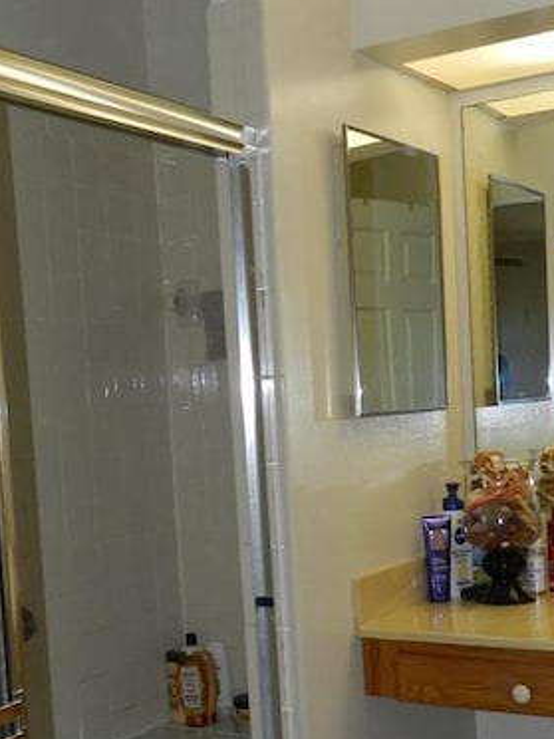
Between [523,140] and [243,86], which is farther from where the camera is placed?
[523,140]

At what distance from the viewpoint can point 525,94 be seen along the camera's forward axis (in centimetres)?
267

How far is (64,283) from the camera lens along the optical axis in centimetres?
297

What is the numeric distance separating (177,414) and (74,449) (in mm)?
369

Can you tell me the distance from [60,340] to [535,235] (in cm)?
120

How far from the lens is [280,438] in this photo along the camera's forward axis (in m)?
2.11

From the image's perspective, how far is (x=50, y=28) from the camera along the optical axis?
299 cm

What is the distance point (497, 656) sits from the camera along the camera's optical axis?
6.97 feet

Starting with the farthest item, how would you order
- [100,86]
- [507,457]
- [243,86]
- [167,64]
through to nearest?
[167,64], [507,457], [243,86], [100,86]

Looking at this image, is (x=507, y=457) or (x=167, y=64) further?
(x=167, y=64)

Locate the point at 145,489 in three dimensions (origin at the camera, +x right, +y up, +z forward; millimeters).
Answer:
(-358, -332, 3135)

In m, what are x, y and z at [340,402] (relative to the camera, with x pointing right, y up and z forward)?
(0.13, -0.07, 2.27)

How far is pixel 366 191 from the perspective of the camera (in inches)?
93.2

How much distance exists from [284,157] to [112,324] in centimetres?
106

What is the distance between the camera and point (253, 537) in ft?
6.99

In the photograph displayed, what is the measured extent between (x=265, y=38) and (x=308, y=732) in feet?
4.18

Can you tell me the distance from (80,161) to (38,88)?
145 cm

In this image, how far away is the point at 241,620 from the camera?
10.3 ft

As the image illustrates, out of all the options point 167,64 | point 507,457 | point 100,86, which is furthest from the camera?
point 167,64

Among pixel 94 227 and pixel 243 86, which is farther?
pixel 94 227

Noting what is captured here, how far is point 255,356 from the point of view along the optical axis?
2124mm

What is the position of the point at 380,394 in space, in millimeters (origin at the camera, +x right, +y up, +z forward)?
(214, -54, 2366)

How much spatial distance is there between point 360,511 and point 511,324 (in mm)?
677
